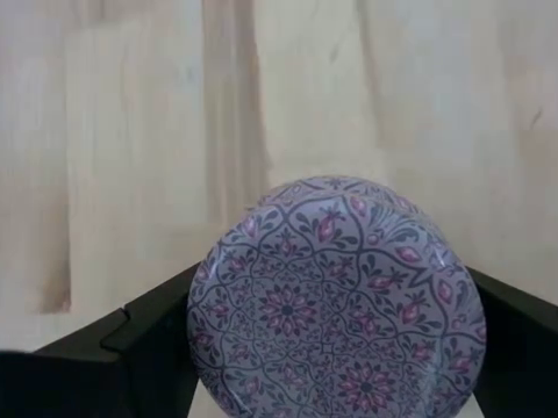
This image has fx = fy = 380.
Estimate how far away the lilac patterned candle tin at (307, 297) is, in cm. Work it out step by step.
Actual size ≈ 5.7 cm
Edges: (190, 297), (478, 297)
Size in the image = 478 - 190 = 288 px
Depth = focal length × actual size / size in the image = 380 × 5.7 / 288 = 7.5 cm
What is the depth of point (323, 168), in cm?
14.9
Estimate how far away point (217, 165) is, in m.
0.157
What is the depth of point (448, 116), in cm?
14.2
